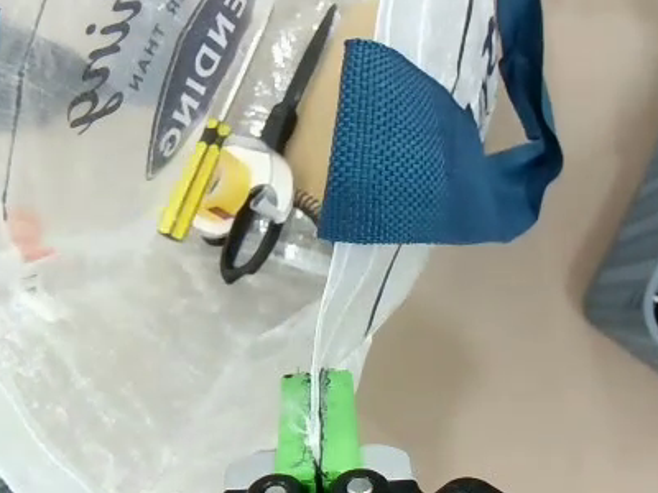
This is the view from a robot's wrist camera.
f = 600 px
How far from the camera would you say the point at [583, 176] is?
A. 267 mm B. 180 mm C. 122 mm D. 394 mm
D
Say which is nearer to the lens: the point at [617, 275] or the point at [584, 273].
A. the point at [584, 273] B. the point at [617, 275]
B
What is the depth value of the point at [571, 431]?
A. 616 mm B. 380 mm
B
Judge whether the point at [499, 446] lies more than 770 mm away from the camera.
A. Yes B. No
B
